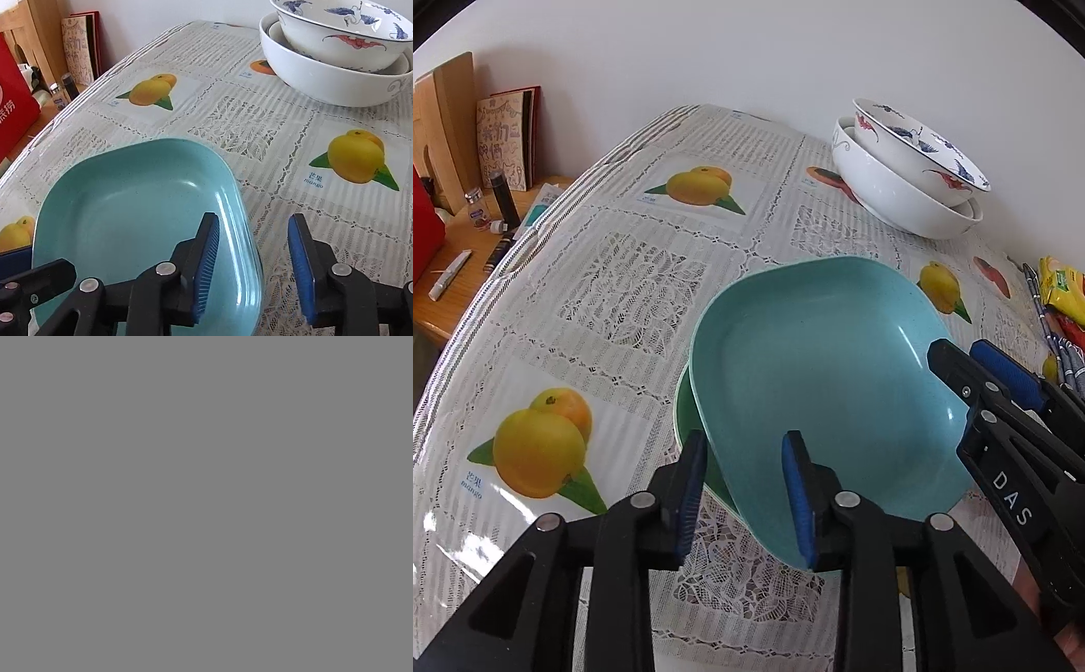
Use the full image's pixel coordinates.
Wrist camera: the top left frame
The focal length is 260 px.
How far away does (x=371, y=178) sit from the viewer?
7.69 inches

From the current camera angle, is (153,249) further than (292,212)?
No

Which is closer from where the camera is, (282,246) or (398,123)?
(282,246)

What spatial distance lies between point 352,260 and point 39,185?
0.30 m

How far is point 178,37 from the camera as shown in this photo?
40.3 cm

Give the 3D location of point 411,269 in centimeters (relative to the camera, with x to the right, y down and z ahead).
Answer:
(15.3, 8.3, 14.1)

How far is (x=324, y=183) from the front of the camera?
0.20 meters

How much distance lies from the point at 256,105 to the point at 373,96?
0.12 metres

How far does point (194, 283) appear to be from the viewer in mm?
76

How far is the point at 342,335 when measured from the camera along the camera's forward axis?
4.7 cm

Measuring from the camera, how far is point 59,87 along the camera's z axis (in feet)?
1.86

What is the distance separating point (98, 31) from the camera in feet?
1.95

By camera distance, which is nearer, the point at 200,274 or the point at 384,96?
the point at 200,274

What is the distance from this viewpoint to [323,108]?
26.2cm

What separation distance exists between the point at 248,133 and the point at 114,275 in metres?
0.17

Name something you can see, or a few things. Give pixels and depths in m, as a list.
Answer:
- fruit-print tablecloth (353, 204): 0.185 m

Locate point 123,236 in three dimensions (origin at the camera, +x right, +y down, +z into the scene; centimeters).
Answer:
(-6.0, 4.8, 17.3)

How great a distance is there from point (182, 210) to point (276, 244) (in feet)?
0.24
